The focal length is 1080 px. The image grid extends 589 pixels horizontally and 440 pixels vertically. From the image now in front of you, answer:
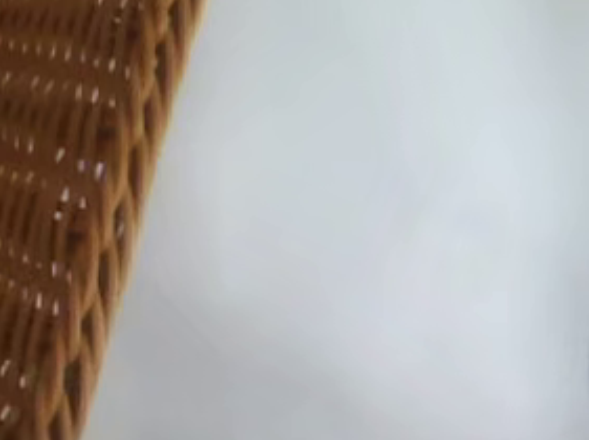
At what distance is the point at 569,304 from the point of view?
0.532 m

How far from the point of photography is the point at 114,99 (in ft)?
0.781

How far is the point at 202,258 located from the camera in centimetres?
37.8

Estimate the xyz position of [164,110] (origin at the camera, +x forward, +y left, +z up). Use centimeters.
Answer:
(24.0, 2.9, 2.4)

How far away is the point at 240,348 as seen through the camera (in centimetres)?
39.8

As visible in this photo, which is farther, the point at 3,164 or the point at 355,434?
the point at 355,434

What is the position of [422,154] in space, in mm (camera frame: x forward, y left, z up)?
(443, -52, 27)

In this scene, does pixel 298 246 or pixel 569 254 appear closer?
pixel 298 246

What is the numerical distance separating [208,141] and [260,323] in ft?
0.244

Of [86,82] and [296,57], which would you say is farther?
[296,57]

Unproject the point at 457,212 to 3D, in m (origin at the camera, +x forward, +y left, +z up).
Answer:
(0.464, -0.069, 0.004)

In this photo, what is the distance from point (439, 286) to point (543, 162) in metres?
0.082

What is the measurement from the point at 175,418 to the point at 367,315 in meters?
0.095

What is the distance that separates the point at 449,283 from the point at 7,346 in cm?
25.8

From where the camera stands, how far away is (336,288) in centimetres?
42.5

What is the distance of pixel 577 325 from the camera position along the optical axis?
0.540 m

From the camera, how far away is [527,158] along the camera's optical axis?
0.490 metres

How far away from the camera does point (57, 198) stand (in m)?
0.243

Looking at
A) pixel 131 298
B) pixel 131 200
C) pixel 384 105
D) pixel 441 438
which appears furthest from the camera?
pixel 441 438

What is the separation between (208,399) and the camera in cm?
39.3

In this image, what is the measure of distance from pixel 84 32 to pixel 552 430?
0.370 metres

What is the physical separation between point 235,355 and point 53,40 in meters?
0.175

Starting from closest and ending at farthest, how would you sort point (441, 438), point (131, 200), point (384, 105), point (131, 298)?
point (131, 200)
point (131, 298)
point (384, 105)
point (441, 438)
